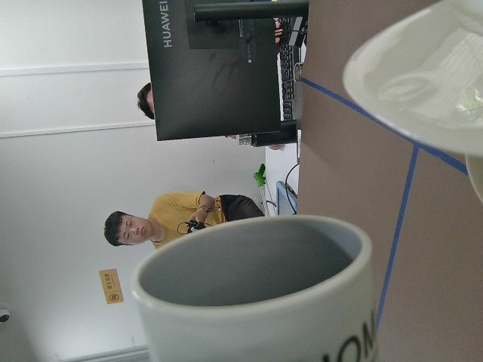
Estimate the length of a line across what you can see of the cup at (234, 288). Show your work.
Real size ≈ 8.0 cm
Endpoints: (132, 288), (372, 288)
Size in the image = 372 - 132 = 240 px
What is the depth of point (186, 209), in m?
2.24
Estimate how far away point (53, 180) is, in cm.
270.5
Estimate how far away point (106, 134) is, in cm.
265.3
